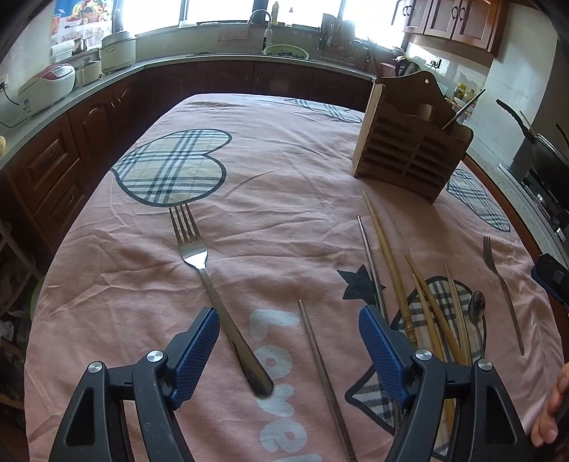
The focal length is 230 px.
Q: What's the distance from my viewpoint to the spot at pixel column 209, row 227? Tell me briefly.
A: In camera coordinates, the spot at pixel column 209, row 227 has a depth of 22.7 centimeters.
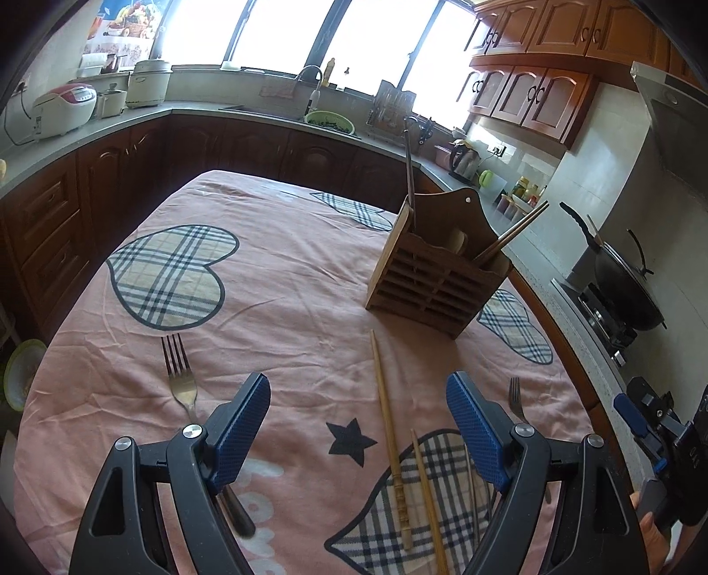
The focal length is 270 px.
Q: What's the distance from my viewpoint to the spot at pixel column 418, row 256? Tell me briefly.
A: In camera coordinates, the spot at pixel column 418, row 256 has a depth of 32.4 centimeters.
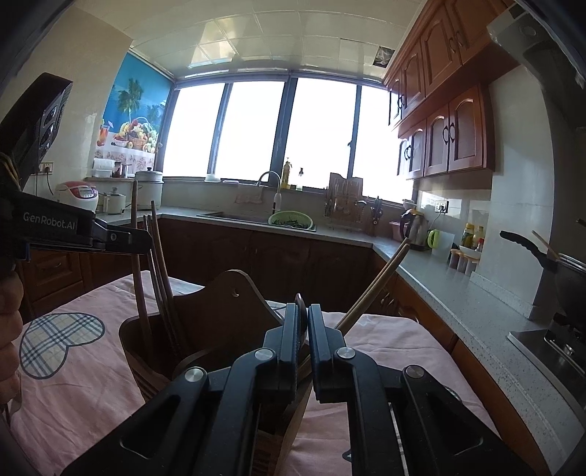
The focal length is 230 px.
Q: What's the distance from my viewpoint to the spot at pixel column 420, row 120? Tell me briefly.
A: In camera coordinates, the spot at pixel column 420, row 120 has a depth of 108.8 centimeters.
